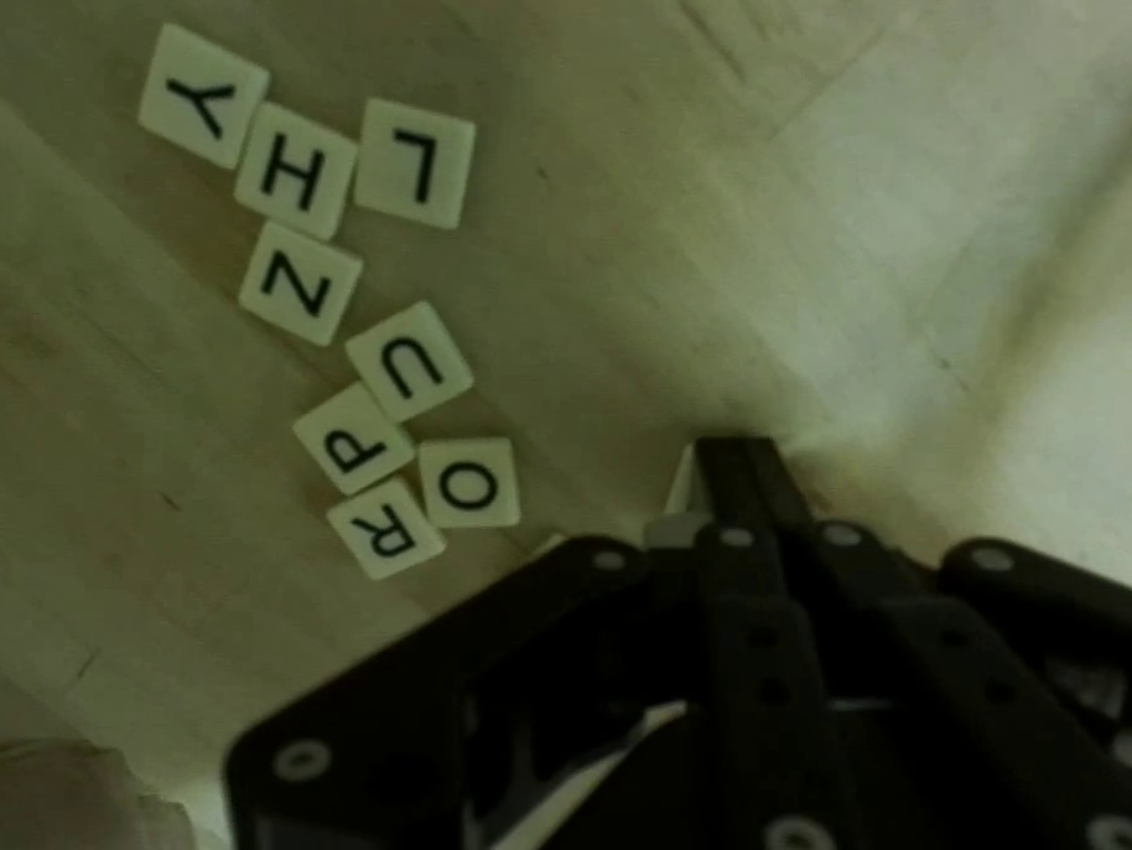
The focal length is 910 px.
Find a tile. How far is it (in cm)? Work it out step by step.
Pixel: (204, 92)
Edge pixels: (148, 71), (252, 122)
Size in the image = √((252 - 148)² + (122 - 71)²) = 116 px
Physical size ≈ 1.9 cm
Distance = focal length · physical size / size in the image = 910 · 1.9 / 116 = 14.9 cm
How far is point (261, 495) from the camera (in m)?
0.191
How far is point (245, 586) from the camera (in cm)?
20.1
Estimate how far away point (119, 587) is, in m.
0.205
